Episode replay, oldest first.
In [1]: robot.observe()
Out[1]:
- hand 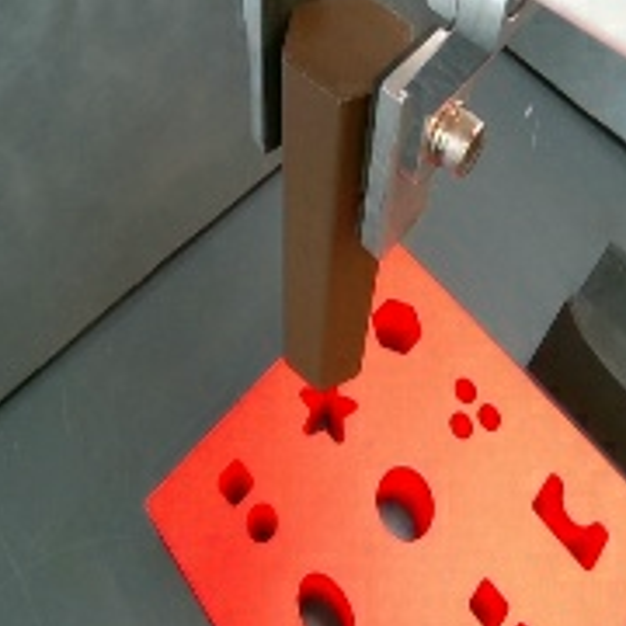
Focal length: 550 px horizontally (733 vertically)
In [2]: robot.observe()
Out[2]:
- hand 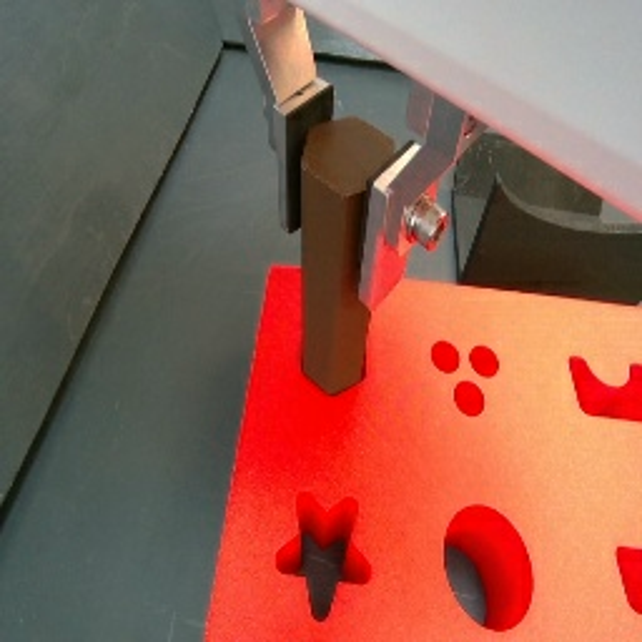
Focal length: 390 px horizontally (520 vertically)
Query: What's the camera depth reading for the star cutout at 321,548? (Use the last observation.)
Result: That's 19.8 centimeters.
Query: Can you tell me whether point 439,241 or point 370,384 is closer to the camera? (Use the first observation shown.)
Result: Pretty sure it's point 370,384.
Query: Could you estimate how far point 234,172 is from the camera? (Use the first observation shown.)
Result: 48.1 centimeters or so.
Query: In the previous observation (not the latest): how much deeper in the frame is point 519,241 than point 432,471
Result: 14.2 centimeters farther.
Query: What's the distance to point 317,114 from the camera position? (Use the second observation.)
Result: Maybe 13.5 centimeters.
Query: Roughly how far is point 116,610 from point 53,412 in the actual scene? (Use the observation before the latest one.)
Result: They're about 12.2 centimeters apart.
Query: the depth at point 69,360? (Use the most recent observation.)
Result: Somewhere near 25.6 centimeters.
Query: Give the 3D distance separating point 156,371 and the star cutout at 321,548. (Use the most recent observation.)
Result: Around 13.8 centimeters, point to point.
